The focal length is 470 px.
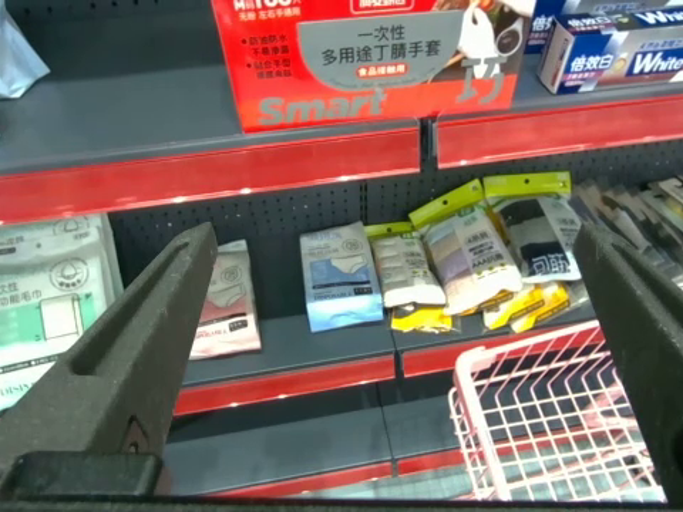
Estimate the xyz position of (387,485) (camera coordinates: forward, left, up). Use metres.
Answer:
(1.025, -0.101, -0.500)

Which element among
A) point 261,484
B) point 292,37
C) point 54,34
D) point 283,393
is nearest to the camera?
point 292,37

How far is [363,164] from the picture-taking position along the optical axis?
0.396 metres

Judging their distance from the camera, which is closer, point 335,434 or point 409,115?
point 409,115

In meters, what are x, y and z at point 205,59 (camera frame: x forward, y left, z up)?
(0.488, 0.139, 0.202)

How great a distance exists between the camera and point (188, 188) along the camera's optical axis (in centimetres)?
39.0

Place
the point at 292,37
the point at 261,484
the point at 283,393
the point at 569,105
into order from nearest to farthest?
the point at 292,37
the point at 569,105
the point at 283,393
the point at 261,484

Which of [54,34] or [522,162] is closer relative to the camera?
[54,34]

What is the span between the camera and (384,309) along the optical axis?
29.83 inches

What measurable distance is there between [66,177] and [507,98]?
0.362 meters

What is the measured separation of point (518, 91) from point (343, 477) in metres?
0.873

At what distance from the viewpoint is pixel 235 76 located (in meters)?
0.350

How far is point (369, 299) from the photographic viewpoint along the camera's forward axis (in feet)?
2.388

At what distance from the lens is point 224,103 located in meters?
0.425

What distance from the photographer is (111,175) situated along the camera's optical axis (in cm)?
37.9

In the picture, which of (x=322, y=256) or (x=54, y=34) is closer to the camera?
(x=54, y=34)

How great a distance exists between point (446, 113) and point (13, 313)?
66.7 centimetres

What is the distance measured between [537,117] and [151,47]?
401 millimetres

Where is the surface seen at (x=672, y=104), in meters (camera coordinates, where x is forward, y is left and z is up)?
(0.424, -0.305, 0.140)

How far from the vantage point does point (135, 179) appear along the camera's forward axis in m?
0.382

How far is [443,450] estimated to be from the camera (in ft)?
3.298

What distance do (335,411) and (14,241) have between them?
689mm

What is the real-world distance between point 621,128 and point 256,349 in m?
0.548
